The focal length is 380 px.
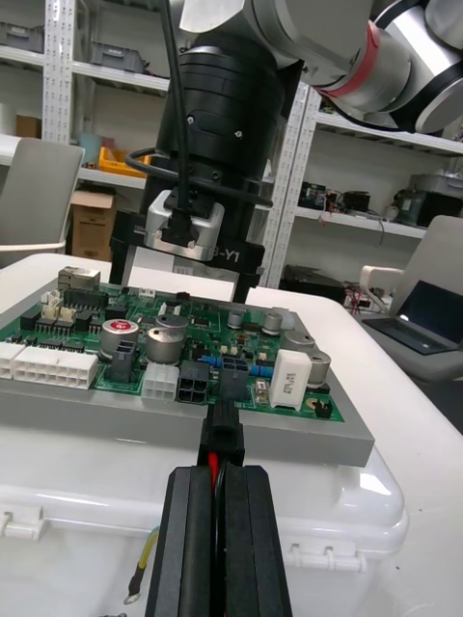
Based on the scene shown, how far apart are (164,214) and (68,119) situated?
231.6 centimetres

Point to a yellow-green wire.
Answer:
[141,570]

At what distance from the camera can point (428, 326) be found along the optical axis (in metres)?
1.624

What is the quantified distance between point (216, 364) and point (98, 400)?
6.5 cm

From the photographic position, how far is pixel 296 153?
231.3cm

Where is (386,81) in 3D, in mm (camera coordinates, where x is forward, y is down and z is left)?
(347, -209, -146)

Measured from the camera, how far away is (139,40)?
91.83 inches

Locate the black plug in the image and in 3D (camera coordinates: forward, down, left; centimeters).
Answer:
[223,434], at (11.4, 3.8, 0.1)

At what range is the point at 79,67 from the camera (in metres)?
2.023

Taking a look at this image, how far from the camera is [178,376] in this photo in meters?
0.167

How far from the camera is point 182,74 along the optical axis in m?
0.263

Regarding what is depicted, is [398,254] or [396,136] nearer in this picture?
[396,136]

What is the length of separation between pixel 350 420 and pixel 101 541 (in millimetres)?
131

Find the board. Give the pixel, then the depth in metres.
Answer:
(174,338), 0.187 metres

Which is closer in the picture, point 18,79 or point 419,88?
point 419,88

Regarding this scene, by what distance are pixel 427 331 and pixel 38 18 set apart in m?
2.700

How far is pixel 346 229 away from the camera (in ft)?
9.087

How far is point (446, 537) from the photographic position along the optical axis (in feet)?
0.989

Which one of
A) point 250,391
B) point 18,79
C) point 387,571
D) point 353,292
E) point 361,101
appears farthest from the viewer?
point 353,292

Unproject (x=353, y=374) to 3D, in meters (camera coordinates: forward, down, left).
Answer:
(0.563, 0.101, -0.187)

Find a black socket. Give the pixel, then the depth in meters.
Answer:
(190, 385), 0.164 meters
